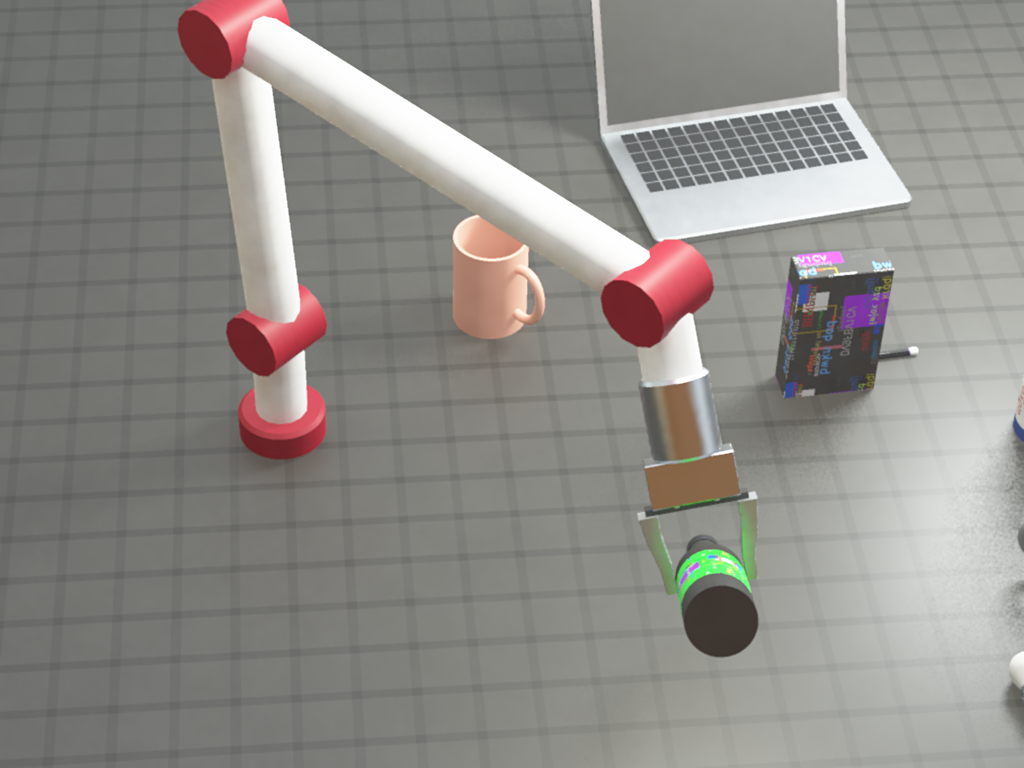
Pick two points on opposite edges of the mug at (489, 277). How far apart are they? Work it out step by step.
Real span ≈ 9.0 cm
Endpoints: (453, 277), (536, 277)
Apparent span = 536 − 453 = 83 px
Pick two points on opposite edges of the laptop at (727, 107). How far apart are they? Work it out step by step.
Real span ≈ 30.6 cm
Endpoints: (598, 128), (846, 88)
Apparent span = √((846 − 598)² + (128 − 88)²) = 251 px
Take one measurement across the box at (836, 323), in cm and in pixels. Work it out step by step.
Real span ≈ 10.2 cm
Endpoints: (783, 316), (883, 329)
Apparent span = √((883 − 783)² + (329 − 316)²) = 101 px
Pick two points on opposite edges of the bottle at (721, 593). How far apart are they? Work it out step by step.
Real span ≈ 5.8 cm
Endpoints: (680, 606), (748, 585)
Apparent span = √((748 − 680)² + (606 − 585)²) = 71 px
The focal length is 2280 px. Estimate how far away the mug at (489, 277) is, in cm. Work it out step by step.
Depth = focal length × real span / apparent span = 2280 × 9.0 / 83 = 247.2 cm
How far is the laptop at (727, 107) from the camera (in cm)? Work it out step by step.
Depth = focal length × real span / apparent span = 2280 × 30.6 / 251 = 278.0 cm
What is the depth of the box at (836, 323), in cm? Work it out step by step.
Depth = focal length × real span / apparent span = 2280 × 10.2 / 101 = 230.3 cm
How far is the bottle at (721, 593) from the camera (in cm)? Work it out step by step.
Depth = focal length × real span / apparent span = 2280 × 5.8 / 71 = 186.3 cm
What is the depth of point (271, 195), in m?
2.060
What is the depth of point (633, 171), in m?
2.582
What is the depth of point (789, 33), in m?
2.652
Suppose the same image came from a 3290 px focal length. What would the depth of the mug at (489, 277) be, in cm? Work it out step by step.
Depth = focal length × real span / apparent span = 3290 × 9.0 / 83 = 356.7 cm
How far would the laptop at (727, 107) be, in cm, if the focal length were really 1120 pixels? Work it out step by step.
Depth = focal length × real span / apparent span = 1120 × 30.6 / 251 = 136.5 cm
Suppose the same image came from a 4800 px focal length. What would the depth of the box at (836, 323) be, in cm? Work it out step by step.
Depth = focal length × real span / apparent span = 4800 × 10.2 / 101 = 484.8 cm
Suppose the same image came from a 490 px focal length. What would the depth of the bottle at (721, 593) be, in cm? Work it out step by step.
Depth = focal length × real span / apparent span = 490 × 5.8 / 71 = 40.0 cm
